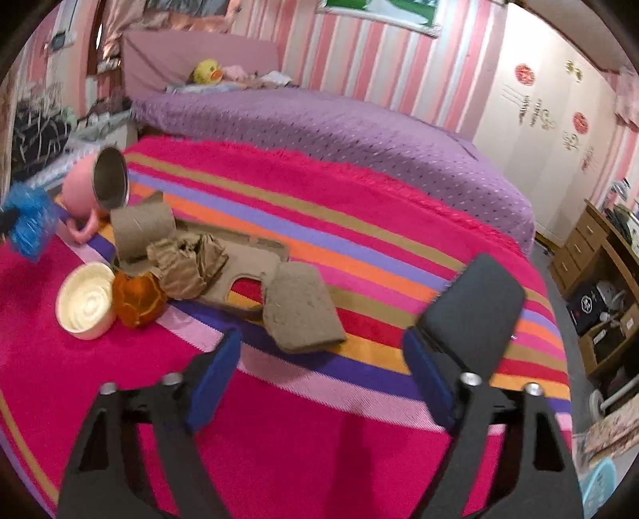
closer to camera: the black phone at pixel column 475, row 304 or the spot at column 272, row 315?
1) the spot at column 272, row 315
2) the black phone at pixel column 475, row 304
1)
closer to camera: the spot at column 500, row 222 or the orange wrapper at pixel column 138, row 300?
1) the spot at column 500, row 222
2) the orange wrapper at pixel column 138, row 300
2)
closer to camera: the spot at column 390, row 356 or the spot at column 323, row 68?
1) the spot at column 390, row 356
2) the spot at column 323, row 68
1)
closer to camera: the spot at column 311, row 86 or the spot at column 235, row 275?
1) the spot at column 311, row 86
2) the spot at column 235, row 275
2)
